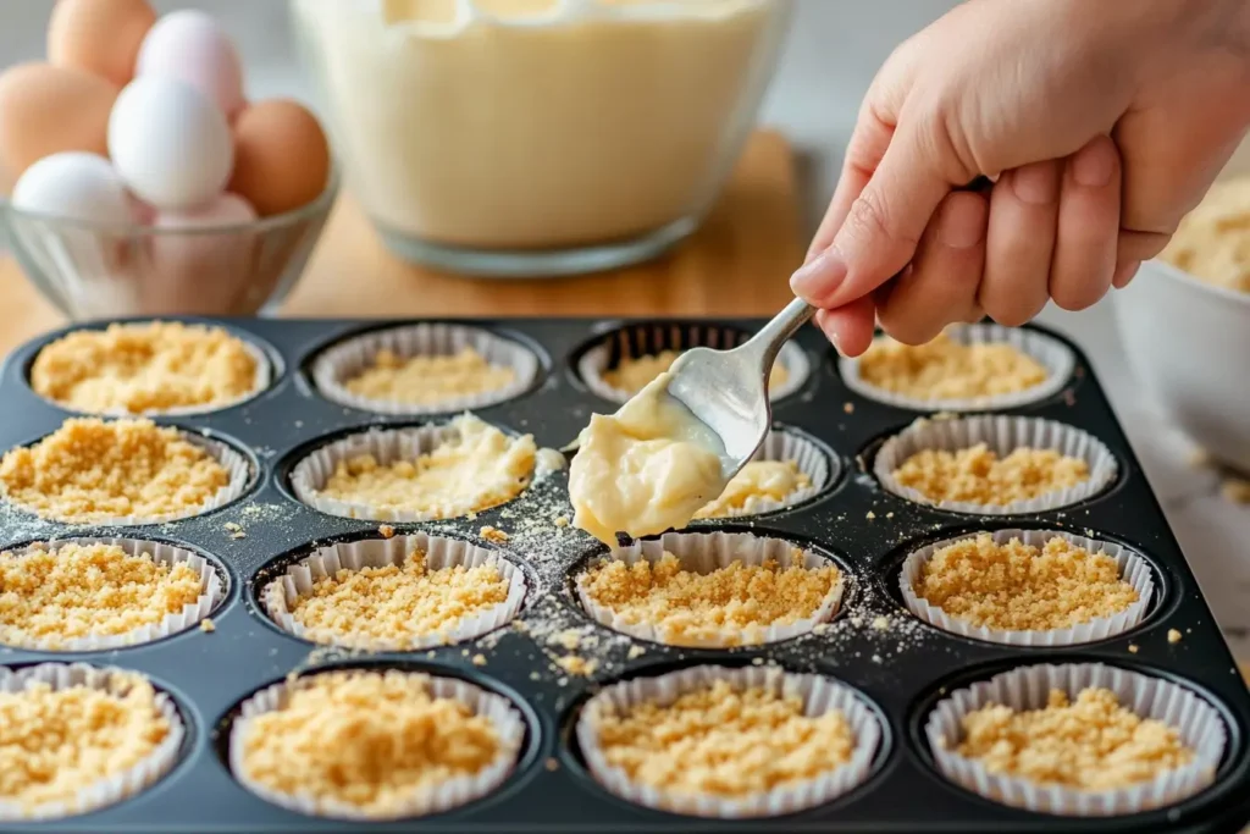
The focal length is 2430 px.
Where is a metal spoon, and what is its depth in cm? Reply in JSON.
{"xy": [736, 385], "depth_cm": 67.7}
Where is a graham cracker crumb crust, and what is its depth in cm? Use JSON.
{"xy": [368, 740], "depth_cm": 57.1}
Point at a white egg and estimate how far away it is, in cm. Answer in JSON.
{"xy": [170, 143], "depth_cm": 80.8}
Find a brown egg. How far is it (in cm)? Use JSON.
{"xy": [278, 156], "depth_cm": 85.3}
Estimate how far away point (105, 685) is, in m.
0.605
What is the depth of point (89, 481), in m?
0.707
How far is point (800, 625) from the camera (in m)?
0.629
